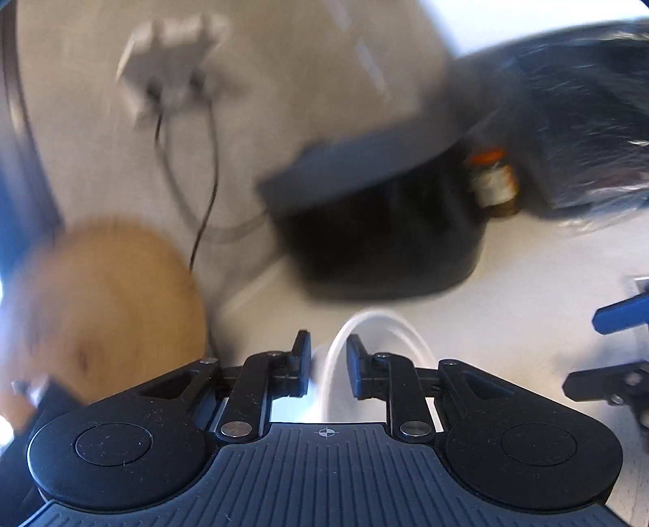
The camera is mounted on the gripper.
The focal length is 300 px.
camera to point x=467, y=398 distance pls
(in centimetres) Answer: 6.9
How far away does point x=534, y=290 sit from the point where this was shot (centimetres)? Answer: 28.1
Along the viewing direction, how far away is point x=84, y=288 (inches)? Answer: 12.1
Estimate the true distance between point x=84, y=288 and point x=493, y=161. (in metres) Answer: 0.633
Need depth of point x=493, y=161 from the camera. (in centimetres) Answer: 41.9
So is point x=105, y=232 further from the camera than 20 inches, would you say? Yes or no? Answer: no
